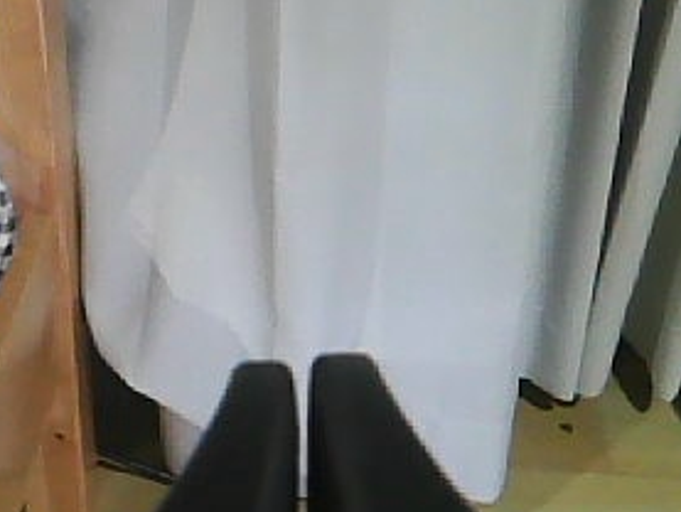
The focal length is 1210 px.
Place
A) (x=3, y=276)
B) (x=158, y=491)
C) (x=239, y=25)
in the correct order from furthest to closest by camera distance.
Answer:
1. (x=158, y=491)
2. (x=239, y=25)
3. (x=3, y=276)

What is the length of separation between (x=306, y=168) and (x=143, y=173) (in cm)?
14.7

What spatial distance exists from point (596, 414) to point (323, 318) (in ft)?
1.530

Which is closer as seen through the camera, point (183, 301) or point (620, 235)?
point (183, 301)

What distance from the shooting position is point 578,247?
123.1 centimetres

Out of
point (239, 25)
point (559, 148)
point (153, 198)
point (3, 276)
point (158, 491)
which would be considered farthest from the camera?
point (158, 491)

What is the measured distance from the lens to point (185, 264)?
105.4cm

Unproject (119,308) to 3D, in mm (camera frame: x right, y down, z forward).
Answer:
(-194, 46, 1071)

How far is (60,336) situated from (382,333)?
0.937 feet

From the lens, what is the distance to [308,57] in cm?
93.9

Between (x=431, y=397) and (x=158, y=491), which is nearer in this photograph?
(x=431, y=397)

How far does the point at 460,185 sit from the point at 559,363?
14.56 inches

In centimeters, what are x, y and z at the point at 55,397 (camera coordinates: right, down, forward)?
(-25.1, 12.4, 108.4)

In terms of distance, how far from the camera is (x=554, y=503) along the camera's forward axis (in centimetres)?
131.0

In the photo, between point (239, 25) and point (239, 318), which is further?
point (239, 318)

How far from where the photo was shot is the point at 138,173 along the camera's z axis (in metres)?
1.033

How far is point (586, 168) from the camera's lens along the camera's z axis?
3.846 ft

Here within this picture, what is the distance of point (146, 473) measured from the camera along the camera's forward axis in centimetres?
129.0

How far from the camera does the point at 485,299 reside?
1.096m

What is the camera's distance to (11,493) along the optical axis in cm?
90.7

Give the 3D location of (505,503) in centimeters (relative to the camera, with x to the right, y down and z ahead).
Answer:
(17.0, 25.5, 130.7)

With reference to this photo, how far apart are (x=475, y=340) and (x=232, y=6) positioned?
0.383 metres

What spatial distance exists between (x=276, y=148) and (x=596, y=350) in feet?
1.719
